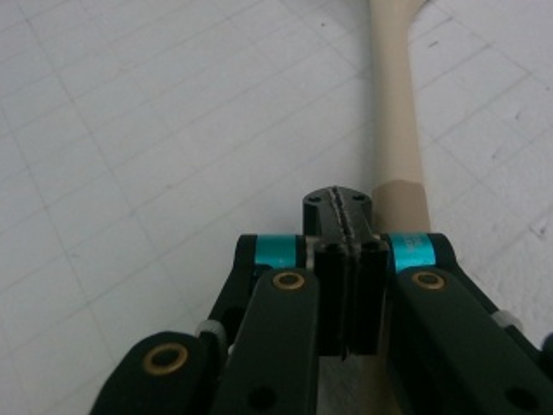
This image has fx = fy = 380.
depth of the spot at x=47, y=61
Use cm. 16
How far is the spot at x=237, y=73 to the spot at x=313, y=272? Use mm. 98
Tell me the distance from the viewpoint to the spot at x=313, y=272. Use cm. 7
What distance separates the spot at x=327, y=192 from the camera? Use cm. 9
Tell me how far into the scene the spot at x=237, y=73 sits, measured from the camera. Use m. 0.15
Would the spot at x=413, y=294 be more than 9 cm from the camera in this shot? no
